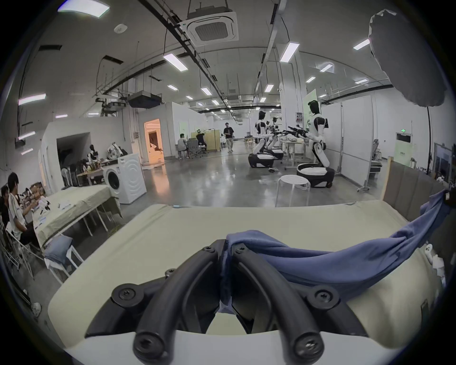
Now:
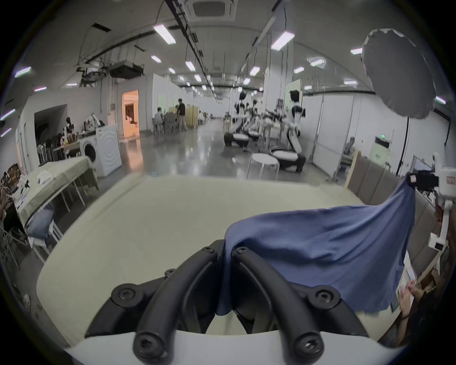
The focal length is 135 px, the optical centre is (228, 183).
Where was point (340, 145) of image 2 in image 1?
[367, 151]
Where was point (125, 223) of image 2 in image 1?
[143, 261]
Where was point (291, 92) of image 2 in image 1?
[309, 103]
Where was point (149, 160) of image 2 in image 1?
[175, 186]
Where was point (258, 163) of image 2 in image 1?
[287, 184]
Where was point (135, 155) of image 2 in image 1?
[162, 180]
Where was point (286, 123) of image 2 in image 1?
[311, 138]
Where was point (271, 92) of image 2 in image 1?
[289, 106]
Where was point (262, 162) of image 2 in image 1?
[291, 183]
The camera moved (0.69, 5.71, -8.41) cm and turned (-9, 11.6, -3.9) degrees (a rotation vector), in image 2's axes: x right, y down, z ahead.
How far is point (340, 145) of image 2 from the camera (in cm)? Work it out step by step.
Match in image 1: (367, 151)
Lens distortion: too large to triangulate
Estimated depth ≈ 205.5 cm
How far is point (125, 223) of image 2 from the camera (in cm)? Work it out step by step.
Match in image 1: (143, 261)
Lens distortion: too large to triangulate
Estimated depth ≈ 49.5 cm
